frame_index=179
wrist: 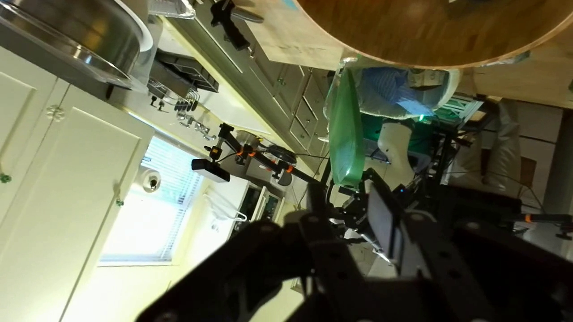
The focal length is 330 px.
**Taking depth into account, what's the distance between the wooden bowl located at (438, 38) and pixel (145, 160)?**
204 cm

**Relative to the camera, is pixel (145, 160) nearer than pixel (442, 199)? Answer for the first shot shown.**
no

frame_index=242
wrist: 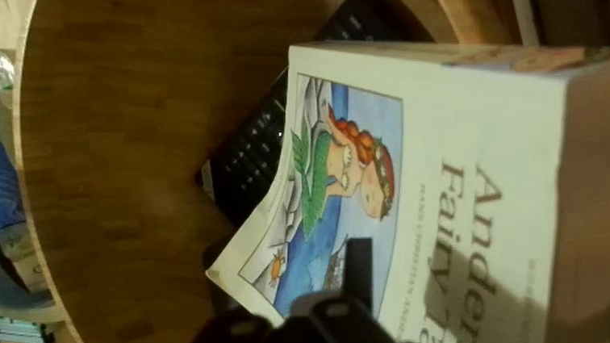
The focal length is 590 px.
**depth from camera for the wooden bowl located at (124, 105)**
36 cm

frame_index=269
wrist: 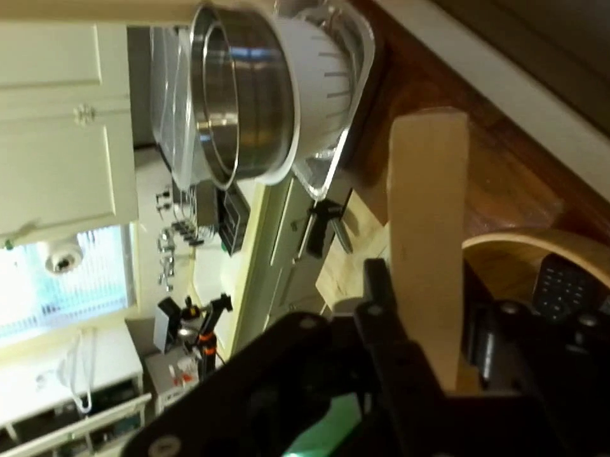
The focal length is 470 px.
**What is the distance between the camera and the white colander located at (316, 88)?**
65 cm

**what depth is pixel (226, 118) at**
77 cm

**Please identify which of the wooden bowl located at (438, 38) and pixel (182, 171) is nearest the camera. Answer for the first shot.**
the wooden bowl located at (438, 38)

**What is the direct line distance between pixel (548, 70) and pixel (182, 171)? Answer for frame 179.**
222 cm

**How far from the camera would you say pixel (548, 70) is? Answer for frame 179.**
82 cm

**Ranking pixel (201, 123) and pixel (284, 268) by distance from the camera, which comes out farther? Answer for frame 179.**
pixel (201, 123)

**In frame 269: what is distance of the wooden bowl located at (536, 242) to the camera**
41 cm

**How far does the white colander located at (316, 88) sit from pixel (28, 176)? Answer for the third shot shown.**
109 cm

